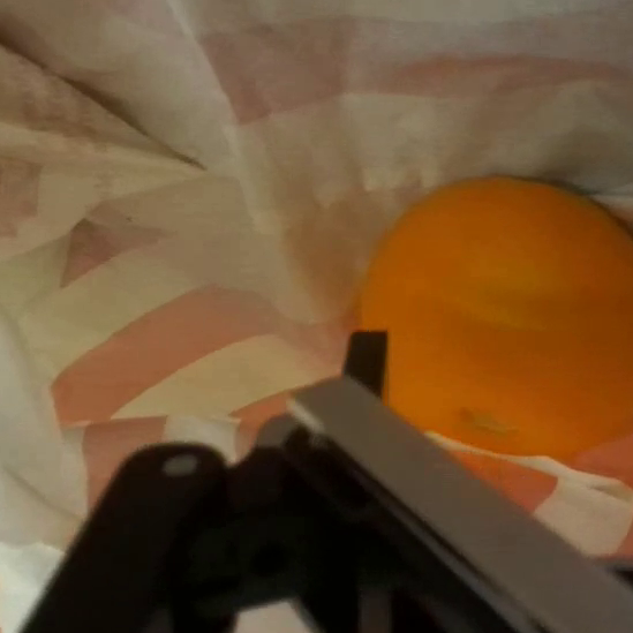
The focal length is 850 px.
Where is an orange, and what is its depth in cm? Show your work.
Pixel: (513, 299)
Endpoints: (471, 444), (556, 188)
Span in the image = sqrt((556 - 471)^2 + (444 - 188)^2) = 270 px
Real span: about 6.8 cm
Depth = focal length * real span / span in the image = 850 * 6.8 / 270 = 21.4 cm
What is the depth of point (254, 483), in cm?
11.4
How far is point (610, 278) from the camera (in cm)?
20.4
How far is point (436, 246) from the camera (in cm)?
20.9
